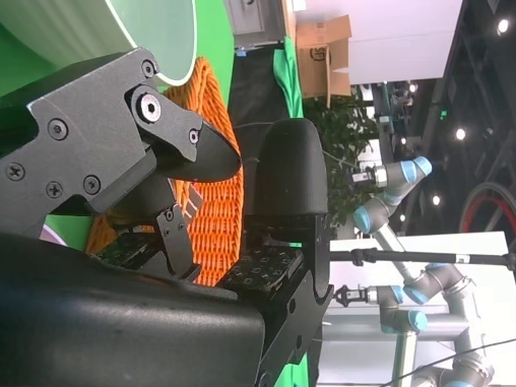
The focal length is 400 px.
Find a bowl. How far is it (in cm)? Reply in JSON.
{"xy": [72, 20], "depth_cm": 21.1}
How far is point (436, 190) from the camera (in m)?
5.909
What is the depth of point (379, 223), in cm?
170.7
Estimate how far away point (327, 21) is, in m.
2.482
